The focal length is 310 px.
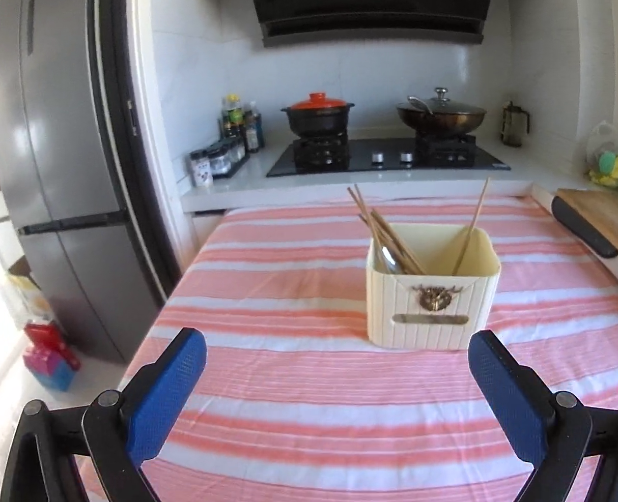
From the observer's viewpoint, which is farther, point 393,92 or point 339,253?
point 393,92

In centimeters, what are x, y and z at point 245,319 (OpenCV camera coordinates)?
(-10.1, 10.7, 48.1)

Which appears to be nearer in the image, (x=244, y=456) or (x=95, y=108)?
(x=244, y=456)

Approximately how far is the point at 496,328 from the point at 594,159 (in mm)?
783

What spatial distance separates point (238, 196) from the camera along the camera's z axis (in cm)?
84.5

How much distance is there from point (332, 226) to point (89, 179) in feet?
2.53

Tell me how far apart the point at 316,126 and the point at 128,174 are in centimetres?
60.0

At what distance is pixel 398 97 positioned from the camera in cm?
116.9

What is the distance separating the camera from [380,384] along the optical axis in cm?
35.3

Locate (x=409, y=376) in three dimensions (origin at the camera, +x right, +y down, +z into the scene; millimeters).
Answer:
(121, 157, 355)

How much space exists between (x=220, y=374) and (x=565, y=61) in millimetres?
1274

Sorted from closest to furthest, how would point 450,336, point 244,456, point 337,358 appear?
point 244,456 → point 450,336 → point 337,358

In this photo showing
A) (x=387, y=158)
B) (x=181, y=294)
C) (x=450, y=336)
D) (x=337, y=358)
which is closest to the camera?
(x=450, y=336)

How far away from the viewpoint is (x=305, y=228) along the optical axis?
720 millimetres

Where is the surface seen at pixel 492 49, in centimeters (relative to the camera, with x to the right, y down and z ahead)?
(77.2, -87.5, 97.8)

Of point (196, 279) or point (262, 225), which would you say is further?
point (262, 225)

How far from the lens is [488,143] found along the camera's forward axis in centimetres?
110.2

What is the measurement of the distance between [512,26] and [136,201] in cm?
160.3

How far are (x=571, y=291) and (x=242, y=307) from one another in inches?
22.74

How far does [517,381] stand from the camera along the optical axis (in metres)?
0.07

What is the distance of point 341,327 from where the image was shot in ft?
1.46

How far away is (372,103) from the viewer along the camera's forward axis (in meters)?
1.20

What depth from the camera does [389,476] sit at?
250 millimetres
